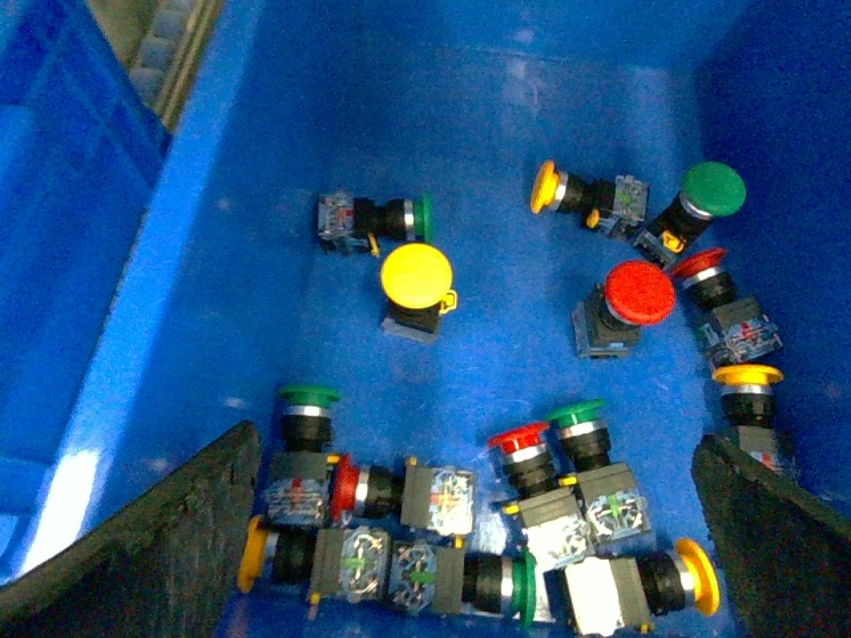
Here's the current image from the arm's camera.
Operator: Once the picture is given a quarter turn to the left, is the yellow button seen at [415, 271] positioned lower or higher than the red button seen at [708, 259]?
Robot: lower
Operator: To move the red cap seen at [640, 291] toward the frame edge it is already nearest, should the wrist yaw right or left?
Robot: left
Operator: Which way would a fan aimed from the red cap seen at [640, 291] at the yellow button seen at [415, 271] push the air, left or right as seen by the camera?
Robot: left
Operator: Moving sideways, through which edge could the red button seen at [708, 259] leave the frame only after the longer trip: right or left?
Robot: left
